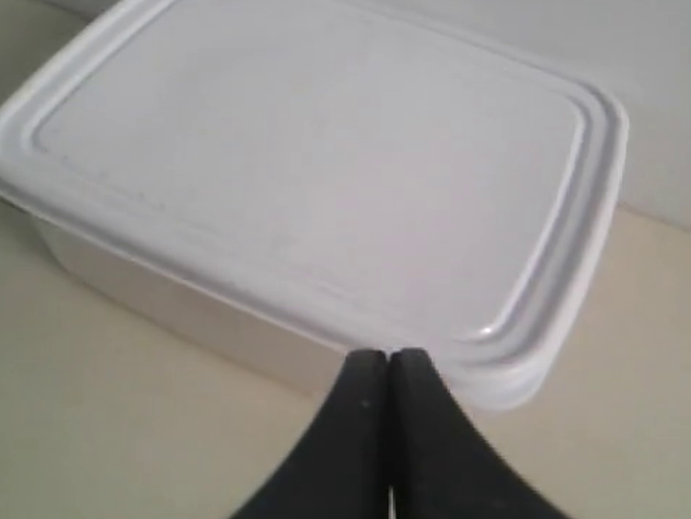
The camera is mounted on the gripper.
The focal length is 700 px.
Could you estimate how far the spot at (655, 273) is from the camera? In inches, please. 10.7 inches
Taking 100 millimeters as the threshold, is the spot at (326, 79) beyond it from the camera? yes
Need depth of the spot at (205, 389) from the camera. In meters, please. 0.234 meters
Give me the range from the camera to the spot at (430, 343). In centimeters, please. 19.0 centimeters
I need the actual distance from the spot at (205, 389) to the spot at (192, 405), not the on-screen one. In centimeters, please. 0.6 centimeters
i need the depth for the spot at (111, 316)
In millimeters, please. 246 millimeters
